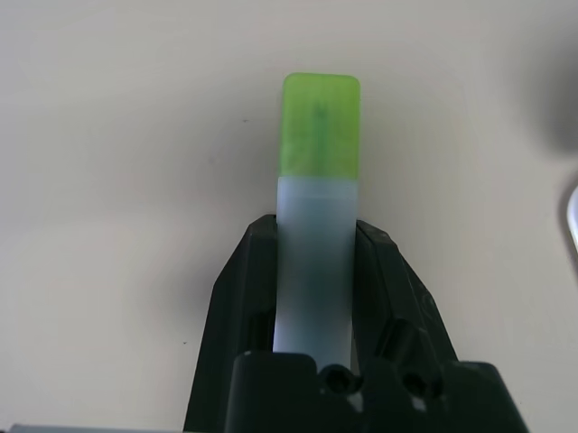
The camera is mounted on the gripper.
what is distance of the point at (323, 92) to the camera -> 10.8 centimetres
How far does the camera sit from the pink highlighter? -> Pink highlighter not found
Find the pale highlighter and give the pixel. -> (316, 226)
Camera distance of the point at (477, 124)? -> 11.9 centimetres
